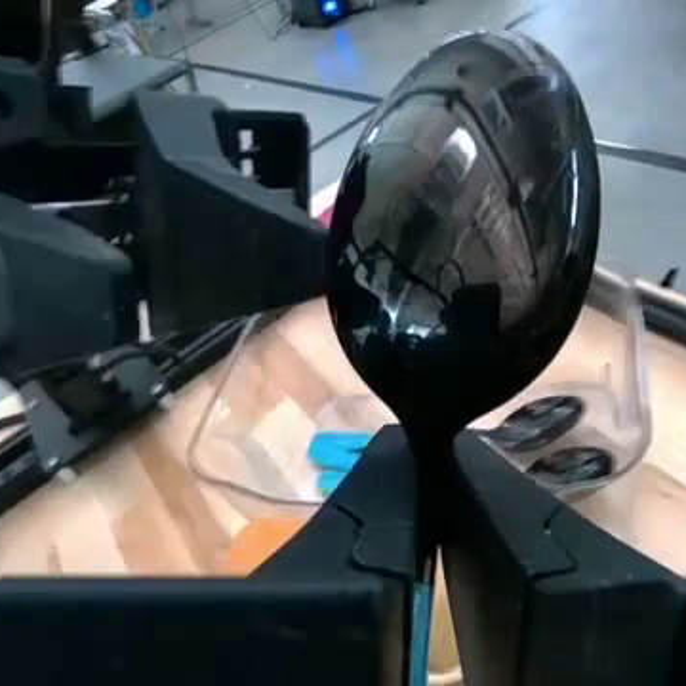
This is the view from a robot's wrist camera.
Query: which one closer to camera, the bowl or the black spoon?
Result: the black spoon
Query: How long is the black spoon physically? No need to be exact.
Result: 6cm
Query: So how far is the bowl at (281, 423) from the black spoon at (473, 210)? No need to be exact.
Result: 45cm
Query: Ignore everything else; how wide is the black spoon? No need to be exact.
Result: 4cm
